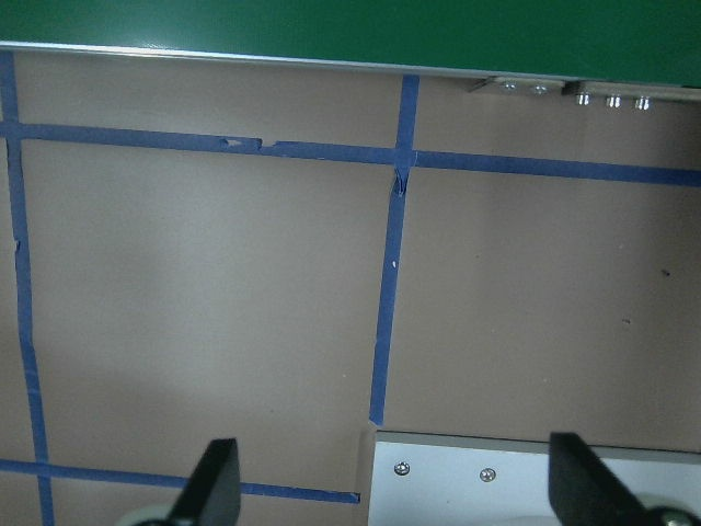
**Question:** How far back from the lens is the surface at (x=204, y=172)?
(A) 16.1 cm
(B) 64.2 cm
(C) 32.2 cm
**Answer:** (C) 32.2 cm

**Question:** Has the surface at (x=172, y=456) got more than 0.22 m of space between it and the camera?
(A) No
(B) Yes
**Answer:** (B) Yes

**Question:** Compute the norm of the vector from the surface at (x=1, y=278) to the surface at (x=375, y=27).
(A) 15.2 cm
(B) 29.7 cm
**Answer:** (B) 29.7 cm

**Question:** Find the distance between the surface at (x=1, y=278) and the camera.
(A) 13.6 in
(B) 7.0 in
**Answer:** (A) 13.6 in

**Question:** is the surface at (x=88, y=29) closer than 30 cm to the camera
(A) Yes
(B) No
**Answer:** (A) Yes

